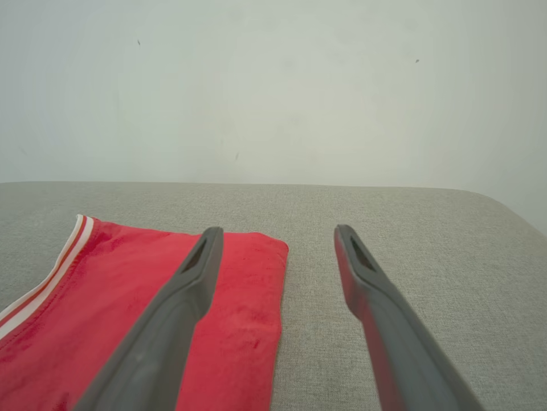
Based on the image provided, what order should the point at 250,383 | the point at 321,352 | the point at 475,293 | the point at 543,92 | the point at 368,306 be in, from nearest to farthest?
the point at 368,306
the point at 250,383
the point at 321,352
the point at 475,293
the point at 543,92

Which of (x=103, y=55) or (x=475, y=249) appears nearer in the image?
(x=475, y=249)

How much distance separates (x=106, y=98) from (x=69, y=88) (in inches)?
3.61

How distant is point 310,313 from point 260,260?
0.07 metres

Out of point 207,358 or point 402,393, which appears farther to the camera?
point 207,358

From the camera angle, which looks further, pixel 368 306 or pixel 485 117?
pixel 485 117

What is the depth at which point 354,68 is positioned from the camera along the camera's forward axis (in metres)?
0.57

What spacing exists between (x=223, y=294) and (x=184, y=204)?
0.767 ft

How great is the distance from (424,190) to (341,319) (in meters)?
0.36

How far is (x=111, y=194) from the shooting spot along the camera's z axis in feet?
1.54

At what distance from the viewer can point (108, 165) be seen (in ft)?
2.40

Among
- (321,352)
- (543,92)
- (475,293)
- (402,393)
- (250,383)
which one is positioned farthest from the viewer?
(543,92)

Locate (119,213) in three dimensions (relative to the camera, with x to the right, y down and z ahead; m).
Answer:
(-0.217, 0.011, 0.400)

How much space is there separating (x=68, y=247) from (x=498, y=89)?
2.512 feet

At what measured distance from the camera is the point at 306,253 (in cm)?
29.9

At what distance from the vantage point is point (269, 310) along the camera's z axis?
0.21m

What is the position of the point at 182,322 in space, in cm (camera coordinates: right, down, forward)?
(-2.5, 3.2, 7.3)

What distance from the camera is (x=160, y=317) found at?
70 mm

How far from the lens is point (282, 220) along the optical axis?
36.3 centimetres

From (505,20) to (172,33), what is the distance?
645mm

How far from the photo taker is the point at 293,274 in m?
0.27

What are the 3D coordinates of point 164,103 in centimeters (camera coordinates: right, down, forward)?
(-24.4, -23.0, 64.9)

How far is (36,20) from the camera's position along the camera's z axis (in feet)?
2.01
